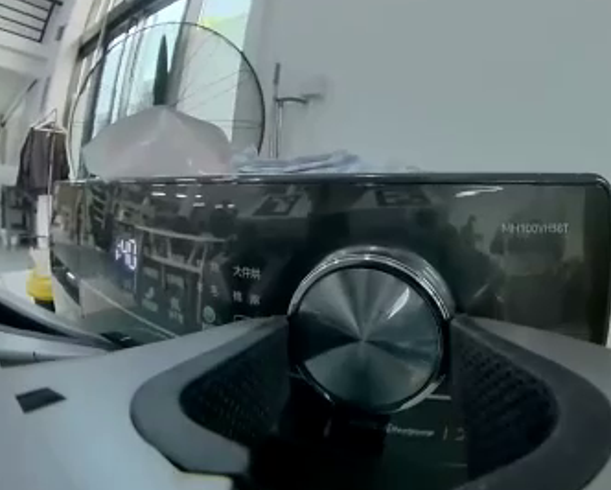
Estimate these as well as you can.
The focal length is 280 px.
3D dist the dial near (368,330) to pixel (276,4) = 49.3 inches
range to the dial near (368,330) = 3.8 inches
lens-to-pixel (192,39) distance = 56.9 inches
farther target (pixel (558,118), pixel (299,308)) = pixel (558,118)
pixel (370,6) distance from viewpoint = 27.9 inches
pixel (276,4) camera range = 34.5 inches
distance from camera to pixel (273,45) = 35.9 inches
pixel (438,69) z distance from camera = 25.8 inches
